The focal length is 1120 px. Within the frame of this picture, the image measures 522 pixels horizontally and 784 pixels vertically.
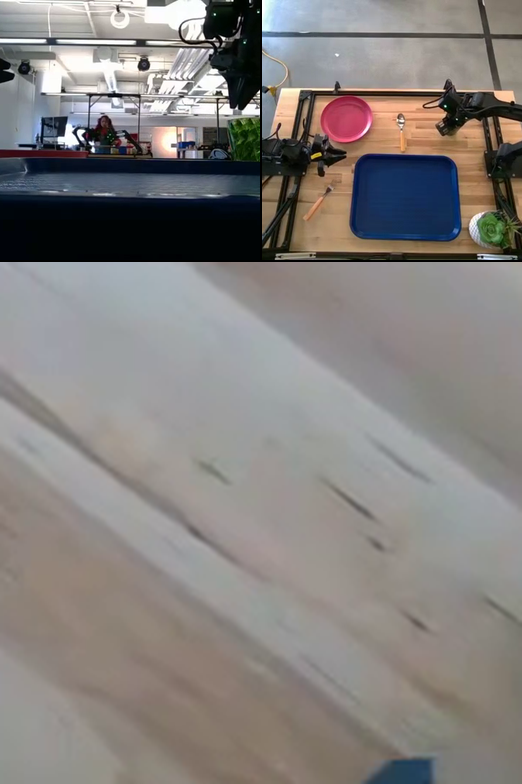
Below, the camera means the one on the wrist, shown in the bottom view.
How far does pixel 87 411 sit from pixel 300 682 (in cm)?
7.4

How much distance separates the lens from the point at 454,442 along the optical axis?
0.791ft

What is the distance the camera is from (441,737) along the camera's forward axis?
0.239 m

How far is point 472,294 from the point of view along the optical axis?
0.242 metres

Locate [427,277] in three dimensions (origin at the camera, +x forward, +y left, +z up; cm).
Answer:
(24.3, -3.7, 5.3)

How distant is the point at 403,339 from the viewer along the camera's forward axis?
0.244m

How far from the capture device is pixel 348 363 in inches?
9.68

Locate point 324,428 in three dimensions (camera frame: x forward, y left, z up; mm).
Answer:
(246, -15, 20)

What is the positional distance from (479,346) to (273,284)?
4.6 centimetres

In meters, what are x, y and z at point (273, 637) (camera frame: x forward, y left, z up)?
(0.247, -0.004, -0.025)

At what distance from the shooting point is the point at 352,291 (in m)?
0.246

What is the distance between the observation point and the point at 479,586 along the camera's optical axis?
239 millimetres

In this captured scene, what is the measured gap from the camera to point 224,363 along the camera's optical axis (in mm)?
251

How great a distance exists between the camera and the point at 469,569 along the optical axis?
24.0 cm
